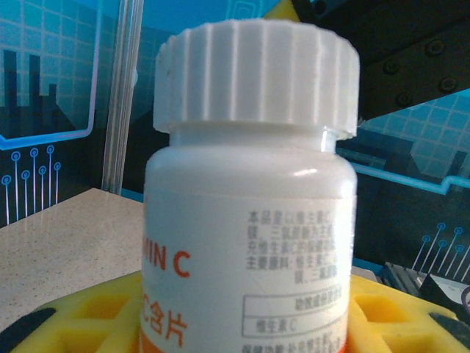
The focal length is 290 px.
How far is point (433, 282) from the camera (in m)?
0.558
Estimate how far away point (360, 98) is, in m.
0.133
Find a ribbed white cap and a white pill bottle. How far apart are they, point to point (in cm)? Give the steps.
Ribbed white cap: at (250, 70), depth ~ 4.5 cm
White pill bottle: at (250, 196), depth ~ 4.4 cm
Gap across the image ~ 2.0 cm
Depth gap = 4.5 - 4.4 = 0.1 cm
Total distance = sqrt(gap across the image**2 + depth gap**2) = sqrt(2.0**2 + 0.1**2) = 2.0 cm
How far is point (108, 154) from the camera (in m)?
0.732
